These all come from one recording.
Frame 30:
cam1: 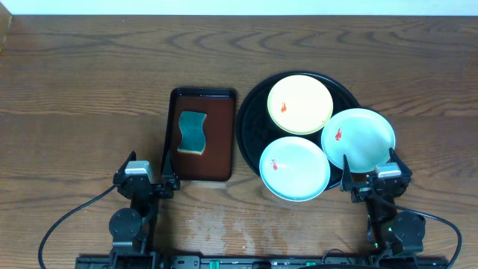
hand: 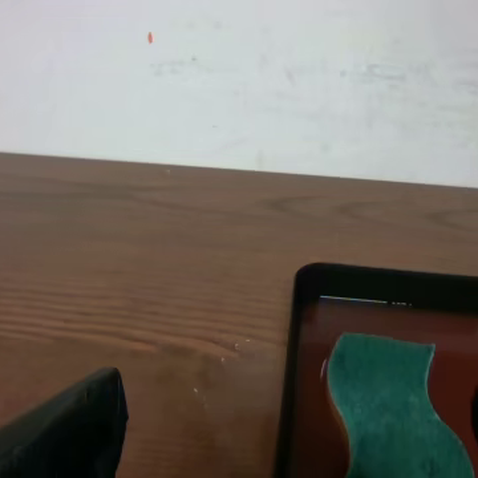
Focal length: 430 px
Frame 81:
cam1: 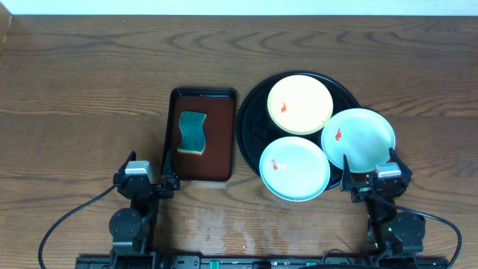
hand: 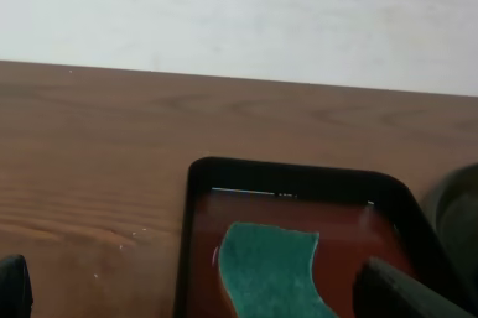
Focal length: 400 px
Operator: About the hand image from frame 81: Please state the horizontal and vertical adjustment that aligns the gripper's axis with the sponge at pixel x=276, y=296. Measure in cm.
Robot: 5.2 to the right; 12.9 down
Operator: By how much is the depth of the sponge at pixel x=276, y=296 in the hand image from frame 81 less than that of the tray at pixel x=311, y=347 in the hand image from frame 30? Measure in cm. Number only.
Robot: 7.4
